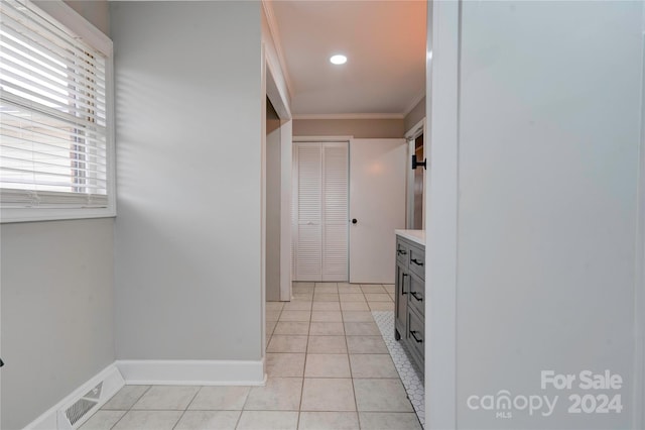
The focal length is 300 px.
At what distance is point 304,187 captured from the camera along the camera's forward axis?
4.54 meters

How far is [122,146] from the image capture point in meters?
1.86

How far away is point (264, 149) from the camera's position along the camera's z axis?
1972 millimetres

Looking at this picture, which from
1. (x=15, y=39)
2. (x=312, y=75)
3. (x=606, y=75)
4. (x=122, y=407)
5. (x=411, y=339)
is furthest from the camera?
(x=312, y=75)

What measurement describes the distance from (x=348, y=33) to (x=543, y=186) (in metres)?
2.00

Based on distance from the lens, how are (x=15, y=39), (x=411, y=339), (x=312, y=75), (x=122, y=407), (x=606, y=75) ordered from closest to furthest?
(x=606, y=75) → (x=15, y=39) → (x=122, y=407) → (x=411, y=339) → (x=312, y=75)

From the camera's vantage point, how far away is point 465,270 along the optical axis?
41.5 inches

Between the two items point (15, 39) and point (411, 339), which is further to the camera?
point (411, 339)

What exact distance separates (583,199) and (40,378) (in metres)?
2.32

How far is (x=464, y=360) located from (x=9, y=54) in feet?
7.07

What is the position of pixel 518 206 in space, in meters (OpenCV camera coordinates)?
(0.67, -0.03, 1.04)

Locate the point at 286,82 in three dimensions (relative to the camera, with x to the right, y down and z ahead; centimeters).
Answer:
(-38, -139, 320)

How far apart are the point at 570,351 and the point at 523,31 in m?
1.10

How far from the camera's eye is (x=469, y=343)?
3.48 feet

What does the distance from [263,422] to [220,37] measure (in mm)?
2157

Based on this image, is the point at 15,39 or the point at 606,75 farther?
the point at 15,39

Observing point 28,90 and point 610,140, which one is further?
point 28,90

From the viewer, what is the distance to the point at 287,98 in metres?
3.37

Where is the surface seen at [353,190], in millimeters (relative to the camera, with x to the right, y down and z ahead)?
(446, -358, 4414)

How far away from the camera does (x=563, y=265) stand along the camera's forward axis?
1.04 metres

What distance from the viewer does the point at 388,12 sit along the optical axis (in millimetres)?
2148

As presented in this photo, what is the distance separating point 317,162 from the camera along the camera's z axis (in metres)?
4.51

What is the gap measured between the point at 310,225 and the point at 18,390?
3515 millimetres
